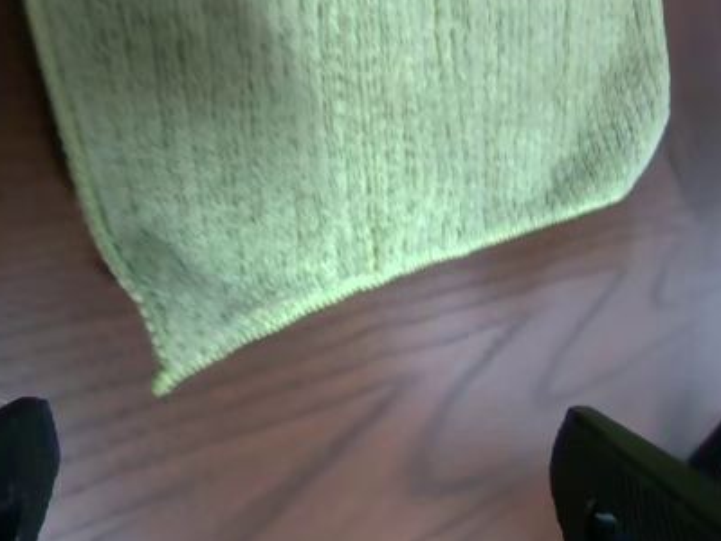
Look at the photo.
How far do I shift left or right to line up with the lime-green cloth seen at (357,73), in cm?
right: 1.8 cm
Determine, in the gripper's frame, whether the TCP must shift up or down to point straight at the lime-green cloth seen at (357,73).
up
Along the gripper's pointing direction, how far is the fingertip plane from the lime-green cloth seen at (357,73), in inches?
~4.3 in
